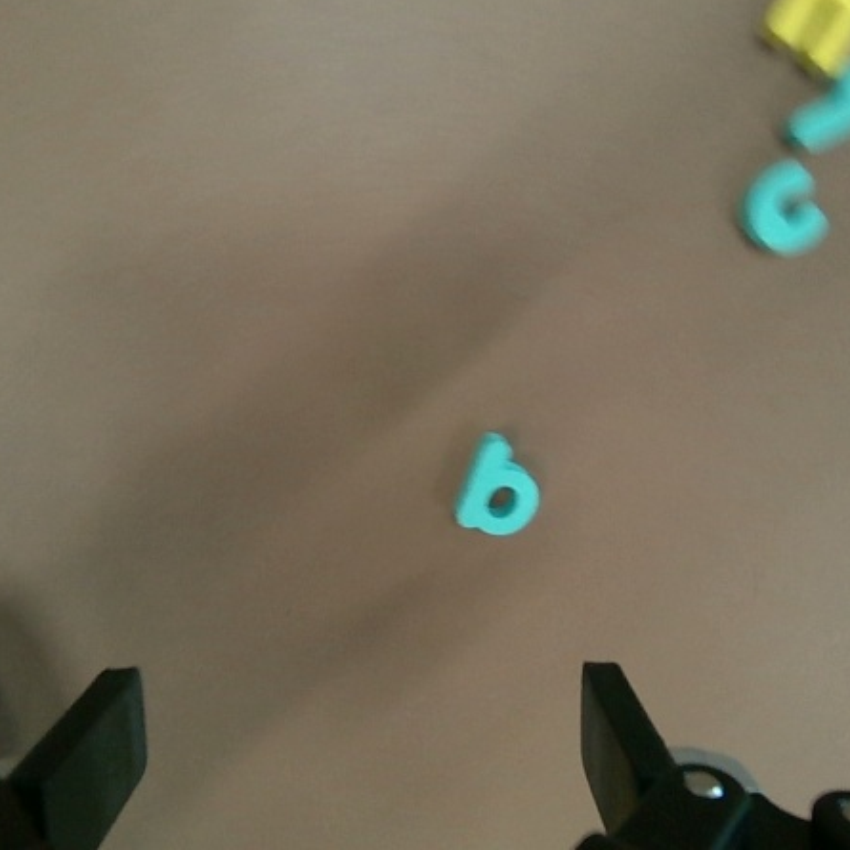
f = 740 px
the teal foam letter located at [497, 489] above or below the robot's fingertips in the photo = Above
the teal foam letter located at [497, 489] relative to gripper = Right: 3.8 cm, up: 2.5 cm, forward: 8.6 cm
